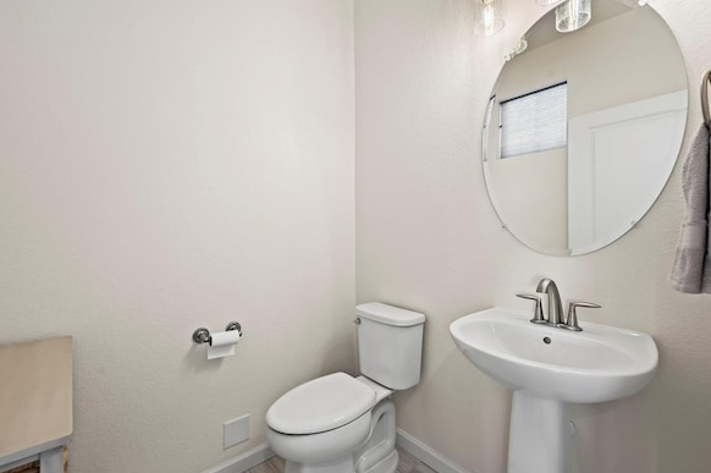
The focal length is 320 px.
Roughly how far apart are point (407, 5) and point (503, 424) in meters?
1.97

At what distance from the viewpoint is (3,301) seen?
106cm

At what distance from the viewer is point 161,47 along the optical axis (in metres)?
1.33

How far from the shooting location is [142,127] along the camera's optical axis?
1288 mm

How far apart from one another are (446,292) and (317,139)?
106 centimetres

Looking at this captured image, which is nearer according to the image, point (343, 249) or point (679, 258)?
point (679, 258)

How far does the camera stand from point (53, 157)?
1129mm

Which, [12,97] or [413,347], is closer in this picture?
[12,97]

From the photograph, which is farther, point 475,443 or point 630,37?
point 475,443

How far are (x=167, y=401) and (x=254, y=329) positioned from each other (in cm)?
44

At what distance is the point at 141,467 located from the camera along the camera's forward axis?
4.24 feet

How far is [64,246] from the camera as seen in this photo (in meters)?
1.15

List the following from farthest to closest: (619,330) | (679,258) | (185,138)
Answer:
1. (185,138)
2. (619,330)
3. (679,258)

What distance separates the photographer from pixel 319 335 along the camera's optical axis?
1.82 metres

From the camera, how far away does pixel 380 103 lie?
70.9 inches

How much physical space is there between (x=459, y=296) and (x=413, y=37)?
1.28 m

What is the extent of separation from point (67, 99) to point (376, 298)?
61.7 inches

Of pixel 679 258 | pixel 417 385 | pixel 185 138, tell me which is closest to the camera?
pixel 679 258

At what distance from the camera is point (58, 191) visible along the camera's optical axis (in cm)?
114

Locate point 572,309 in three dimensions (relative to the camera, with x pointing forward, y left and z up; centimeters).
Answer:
(106, -71, -24)

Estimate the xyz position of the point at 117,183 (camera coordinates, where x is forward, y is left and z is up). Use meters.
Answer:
(1.24, 0.91, 0.20)

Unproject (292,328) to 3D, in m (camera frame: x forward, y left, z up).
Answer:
(1.71, 0.33, -0.48)

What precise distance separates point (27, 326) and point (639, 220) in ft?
6.54
